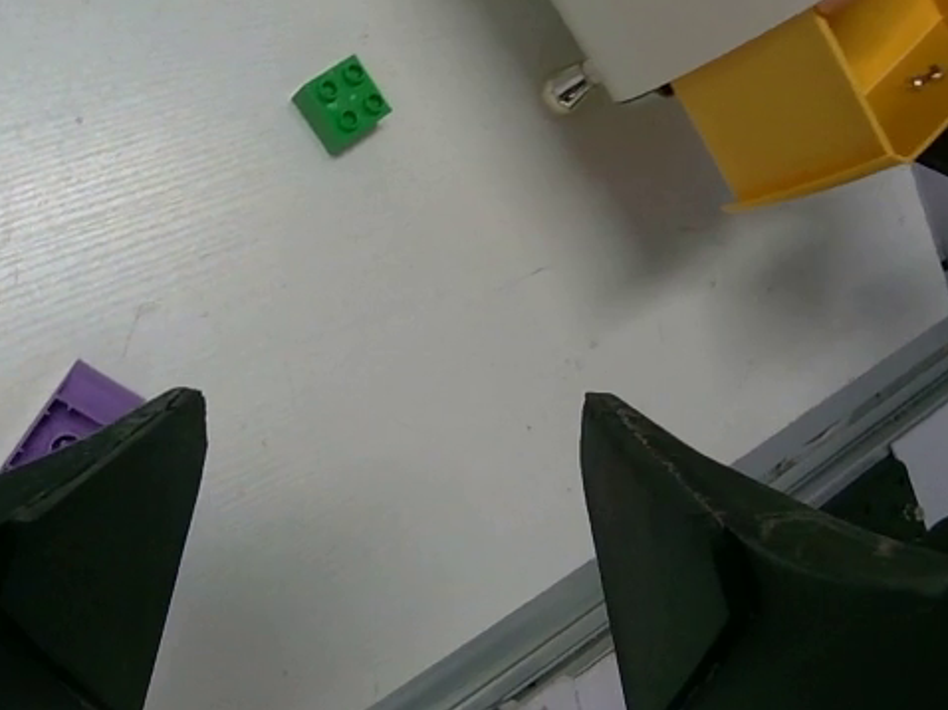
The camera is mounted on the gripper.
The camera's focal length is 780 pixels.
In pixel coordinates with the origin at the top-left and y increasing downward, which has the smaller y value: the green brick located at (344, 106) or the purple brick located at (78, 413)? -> The green brick.
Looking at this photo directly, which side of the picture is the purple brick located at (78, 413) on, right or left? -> Left.
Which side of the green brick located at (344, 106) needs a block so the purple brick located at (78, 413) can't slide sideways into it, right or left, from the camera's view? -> Left.
